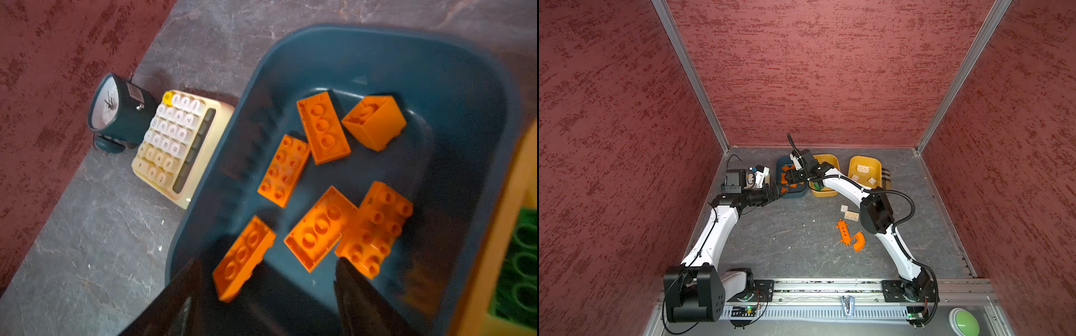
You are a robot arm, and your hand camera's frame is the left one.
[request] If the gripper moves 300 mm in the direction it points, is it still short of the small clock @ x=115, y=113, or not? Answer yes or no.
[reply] no
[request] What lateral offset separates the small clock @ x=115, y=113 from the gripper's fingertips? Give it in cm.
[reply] left: 19.3 cm
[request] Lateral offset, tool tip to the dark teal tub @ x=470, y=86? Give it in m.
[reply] right: 0.124 m
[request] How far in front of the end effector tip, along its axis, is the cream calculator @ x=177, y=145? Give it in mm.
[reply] 153 mm
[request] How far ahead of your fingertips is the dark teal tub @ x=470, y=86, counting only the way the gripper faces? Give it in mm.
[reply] 60 mm
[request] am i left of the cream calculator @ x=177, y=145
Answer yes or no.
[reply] no
